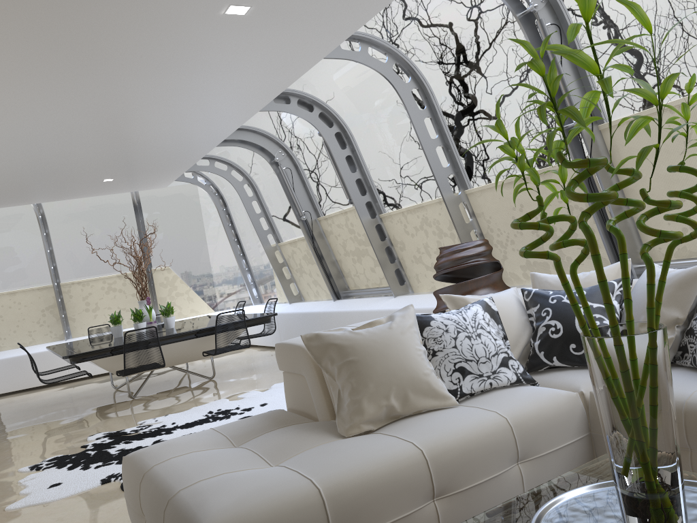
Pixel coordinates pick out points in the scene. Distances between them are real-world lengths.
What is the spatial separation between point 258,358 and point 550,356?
6780 mm

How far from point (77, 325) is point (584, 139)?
9.36 meters

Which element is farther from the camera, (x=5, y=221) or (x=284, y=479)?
(x=5, y=221)

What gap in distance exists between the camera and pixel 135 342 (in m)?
6.38

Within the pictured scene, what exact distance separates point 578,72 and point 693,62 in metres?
0.80

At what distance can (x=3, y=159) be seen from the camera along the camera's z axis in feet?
20.8

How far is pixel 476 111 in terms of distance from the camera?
17.8 ft

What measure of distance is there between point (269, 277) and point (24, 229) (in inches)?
166

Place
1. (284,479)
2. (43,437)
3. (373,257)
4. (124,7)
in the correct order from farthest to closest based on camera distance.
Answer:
(373,257) → (43,437) → (124,7) → (284,479)

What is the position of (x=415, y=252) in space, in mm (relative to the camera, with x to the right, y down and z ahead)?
(776, -106, 6983)

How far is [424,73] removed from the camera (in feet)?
18.7

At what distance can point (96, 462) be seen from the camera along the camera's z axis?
4761 mm

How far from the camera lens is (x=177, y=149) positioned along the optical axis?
283 inches

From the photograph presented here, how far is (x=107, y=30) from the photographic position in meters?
3.76

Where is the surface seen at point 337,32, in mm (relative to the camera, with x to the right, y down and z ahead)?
(-77, -1675, 4415)

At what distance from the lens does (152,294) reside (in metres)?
10.8

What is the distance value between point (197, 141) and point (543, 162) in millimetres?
3904

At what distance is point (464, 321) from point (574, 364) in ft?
1.98

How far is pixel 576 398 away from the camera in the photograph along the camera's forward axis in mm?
2787

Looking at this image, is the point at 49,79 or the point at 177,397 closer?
the point at 49,79

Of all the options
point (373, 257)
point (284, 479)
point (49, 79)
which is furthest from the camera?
point (373, 257)

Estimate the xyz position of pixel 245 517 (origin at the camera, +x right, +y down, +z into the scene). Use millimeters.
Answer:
(-340, 843, 1990)
